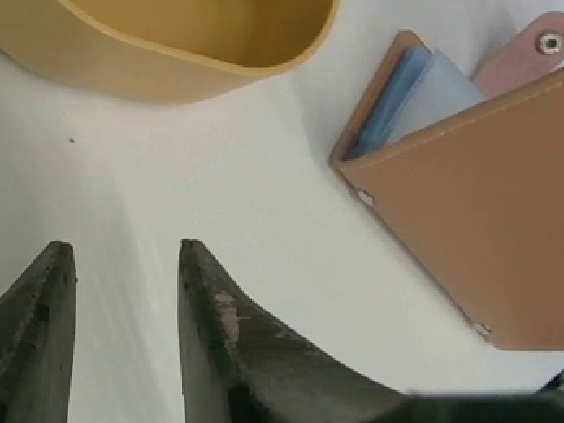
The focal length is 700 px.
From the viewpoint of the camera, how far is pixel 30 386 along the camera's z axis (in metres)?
0.078

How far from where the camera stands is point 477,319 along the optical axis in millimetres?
283

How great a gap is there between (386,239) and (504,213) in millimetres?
41

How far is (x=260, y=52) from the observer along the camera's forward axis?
8.08 inches

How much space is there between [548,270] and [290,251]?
8.6cm

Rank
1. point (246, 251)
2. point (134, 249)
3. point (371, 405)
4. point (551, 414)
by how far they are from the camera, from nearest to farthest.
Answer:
point (551, 414)
point (371, 405)
point (134, 249)
point (246, 251)

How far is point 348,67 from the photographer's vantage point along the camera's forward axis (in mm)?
261

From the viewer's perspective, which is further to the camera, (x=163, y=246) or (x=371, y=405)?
(x=163, y=246)

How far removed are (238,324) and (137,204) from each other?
10.2 cm

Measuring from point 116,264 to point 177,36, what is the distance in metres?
0.070

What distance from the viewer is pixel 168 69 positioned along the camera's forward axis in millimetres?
165

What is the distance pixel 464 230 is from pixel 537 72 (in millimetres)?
101

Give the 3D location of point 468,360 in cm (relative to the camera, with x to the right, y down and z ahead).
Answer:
(6.7, 5.5, 28.4)

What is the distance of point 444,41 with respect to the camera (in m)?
0.303

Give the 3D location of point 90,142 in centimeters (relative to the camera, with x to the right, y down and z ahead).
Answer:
(-5.2, -1.9, 18.6)

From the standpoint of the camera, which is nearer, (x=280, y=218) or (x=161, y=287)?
(x=161, y=287)

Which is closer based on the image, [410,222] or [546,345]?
[410,222]

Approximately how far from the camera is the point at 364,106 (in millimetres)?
262

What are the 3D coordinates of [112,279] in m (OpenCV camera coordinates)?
(-0.045, 0.018, 0.186)

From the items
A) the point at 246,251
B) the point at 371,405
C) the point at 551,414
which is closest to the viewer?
the point at 551,414

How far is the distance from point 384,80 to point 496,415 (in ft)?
0.804

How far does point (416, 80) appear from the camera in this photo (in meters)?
0.279

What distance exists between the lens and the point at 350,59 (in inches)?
10.32
